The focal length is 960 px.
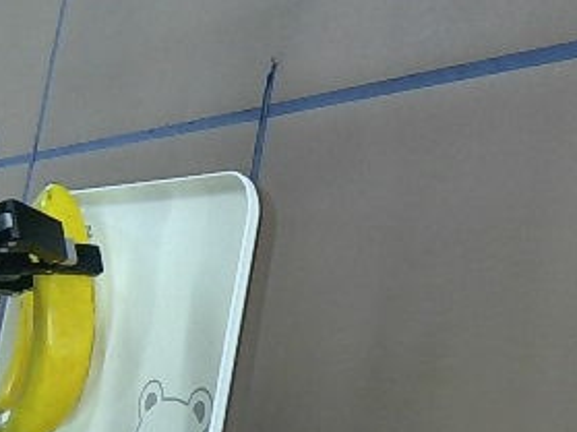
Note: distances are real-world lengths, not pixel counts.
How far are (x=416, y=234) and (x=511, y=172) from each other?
7.4 cm

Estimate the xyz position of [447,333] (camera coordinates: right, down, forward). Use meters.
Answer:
(0.086, 0.064, 0.513)

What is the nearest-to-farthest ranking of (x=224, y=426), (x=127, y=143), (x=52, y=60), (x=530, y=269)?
(x=530, y=269), (x=224, y=426), (x=127, y=143), (x=52, y=60)

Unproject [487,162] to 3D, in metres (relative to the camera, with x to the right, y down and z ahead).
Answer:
(0.109, -0.030, 0.519)

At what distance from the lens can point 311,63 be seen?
2.215ft

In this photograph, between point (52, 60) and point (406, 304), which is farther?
point (52, 60)

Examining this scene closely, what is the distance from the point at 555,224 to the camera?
0.472 m

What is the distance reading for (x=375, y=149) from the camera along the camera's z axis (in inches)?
23.55

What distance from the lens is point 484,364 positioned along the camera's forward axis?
0.486 m

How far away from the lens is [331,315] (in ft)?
1.951

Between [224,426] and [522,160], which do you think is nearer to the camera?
[522,160]

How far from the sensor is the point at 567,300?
0.454 m

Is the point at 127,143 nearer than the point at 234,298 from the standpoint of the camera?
No

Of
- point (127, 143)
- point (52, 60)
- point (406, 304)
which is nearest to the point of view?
point (406, 304)

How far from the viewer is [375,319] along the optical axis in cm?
56.1

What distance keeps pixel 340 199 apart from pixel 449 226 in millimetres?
102

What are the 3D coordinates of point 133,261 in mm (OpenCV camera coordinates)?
(-125, 38, 805)

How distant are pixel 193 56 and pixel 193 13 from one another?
42 mm

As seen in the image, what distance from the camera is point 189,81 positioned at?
2.649 ft

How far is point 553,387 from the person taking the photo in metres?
0.448

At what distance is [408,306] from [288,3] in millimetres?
280

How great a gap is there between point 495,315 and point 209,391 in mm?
256
